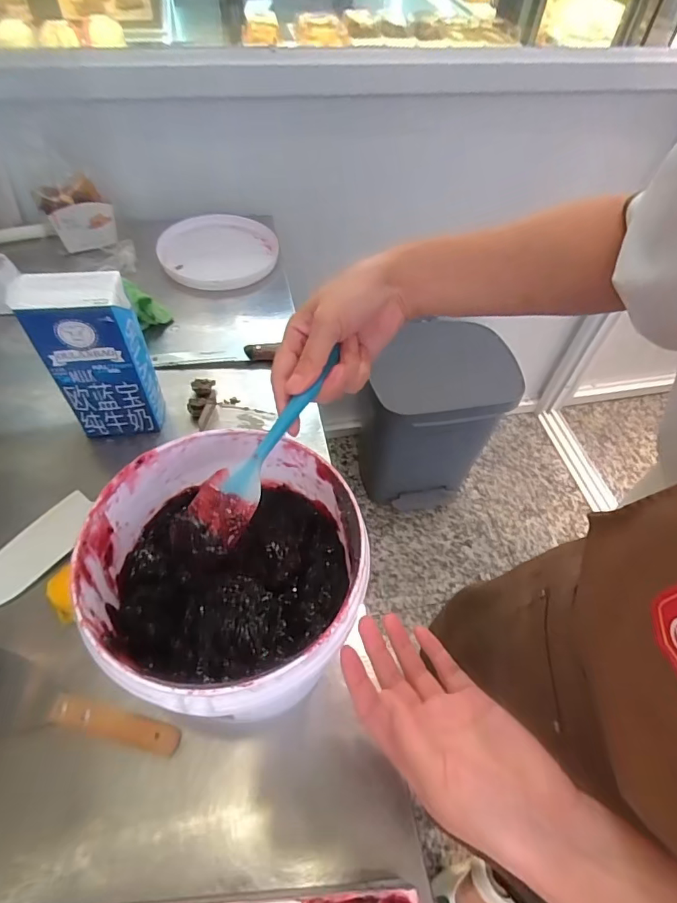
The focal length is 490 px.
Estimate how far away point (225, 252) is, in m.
0.844
